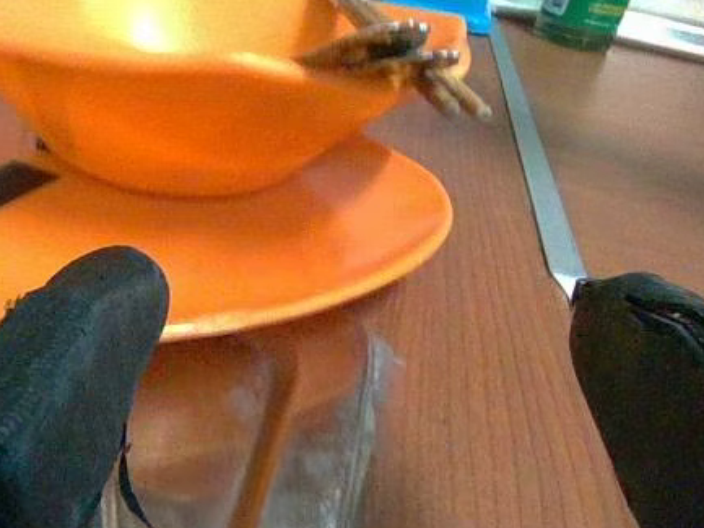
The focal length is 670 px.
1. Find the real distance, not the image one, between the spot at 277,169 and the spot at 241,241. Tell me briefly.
That's roughly 2.6 cm.
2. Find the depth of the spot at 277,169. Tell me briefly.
The depth is 20.8 cm.
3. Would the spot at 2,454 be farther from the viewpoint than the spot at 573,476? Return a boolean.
false
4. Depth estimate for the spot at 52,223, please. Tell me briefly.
It's 18.5 cm away.
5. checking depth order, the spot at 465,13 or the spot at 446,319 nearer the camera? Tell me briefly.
The spot at 446,319.
